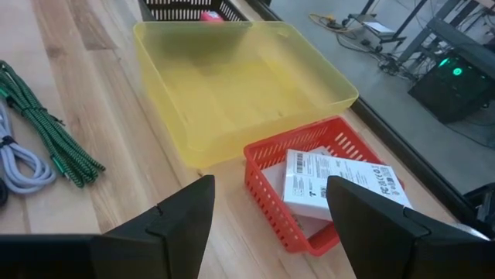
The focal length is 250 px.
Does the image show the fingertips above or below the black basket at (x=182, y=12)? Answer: In the image, the fingertips are below the black basket at (x=182, y=12).
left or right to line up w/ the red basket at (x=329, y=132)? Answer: Right for the red basket at (x=329, y=132).
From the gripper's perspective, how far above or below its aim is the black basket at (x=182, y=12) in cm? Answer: Roughly 11.1 cm up.
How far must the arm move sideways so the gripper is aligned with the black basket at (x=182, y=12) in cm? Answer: It's 12.3 cm to the left.
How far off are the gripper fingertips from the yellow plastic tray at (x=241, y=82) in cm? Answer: I estimate 30.6 cm.
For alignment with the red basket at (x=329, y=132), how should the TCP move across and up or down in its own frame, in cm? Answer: It's 9.3 cm to the right and 4.8 cm down in the gripper's frame.
